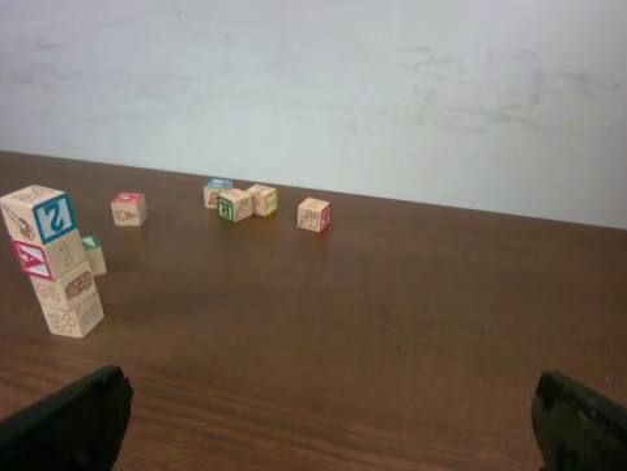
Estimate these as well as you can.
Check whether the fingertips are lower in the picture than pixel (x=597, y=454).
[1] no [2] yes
1
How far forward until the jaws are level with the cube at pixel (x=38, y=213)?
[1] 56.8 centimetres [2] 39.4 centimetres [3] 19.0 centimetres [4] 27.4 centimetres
3
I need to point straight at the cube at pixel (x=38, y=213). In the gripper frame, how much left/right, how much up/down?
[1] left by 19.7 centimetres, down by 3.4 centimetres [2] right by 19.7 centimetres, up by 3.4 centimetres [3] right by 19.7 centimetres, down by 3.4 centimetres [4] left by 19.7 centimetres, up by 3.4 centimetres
1
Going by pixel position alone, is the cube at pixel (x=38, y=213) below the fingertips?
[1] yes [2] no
2
